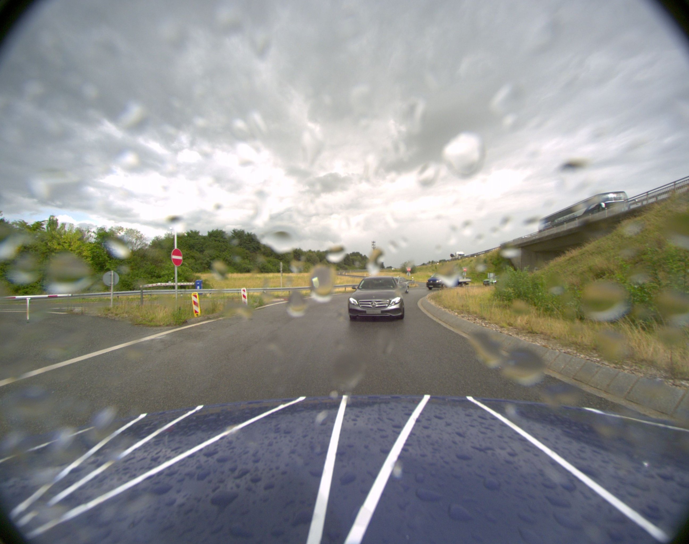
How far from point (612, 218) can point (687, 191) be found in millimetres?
10242

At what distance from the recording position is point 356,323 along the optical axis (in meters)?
8.27

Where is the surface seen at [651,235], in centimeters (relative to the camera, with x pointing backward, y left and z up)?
(-1117, -1414, 181)

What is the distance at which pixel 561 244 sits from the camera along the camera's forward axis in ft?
106

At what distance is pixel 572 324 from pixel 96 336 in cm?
1403

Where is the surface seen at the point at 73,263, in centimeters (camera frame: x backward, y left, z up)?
(-2330, 2623, 111)

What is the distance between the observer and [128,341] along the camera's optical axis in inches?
261

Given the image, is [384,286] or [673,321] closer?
[673,321]

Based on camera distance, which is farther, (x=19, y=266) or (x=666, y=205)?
(x=19, y=266)

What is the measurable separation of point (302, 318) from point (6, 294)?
3188cm

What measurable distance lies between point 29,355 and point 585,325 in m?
13.6

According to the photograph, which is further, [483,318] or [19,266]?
[19,266]

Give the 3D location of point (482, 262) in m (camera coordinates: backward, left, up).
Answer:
(-48.29, -27.27, 2.50)

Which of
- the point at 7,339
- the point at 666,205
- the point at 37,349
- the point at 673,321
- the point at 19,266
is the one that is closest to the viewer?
the point at 673,321

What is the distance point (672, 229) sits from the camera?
957 cm

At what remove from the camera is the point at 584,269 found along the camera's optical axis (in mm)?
12293

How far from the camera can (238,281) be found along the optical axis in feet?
147

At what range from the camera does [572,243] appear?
1201 inches

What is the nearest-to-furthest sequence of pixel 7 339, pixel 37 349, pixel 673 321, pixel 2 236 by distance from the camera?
pixel 673 321 < pixel 37 349 < pixel 7 339 < pixel 2 236

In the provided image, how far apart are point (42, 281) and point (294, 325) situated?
31739mm

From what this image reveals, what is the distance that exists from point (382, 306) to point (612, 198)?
3674 cm

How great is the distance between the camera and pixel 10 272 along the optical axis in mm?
23003

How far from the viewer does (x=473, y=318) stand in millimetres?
7404
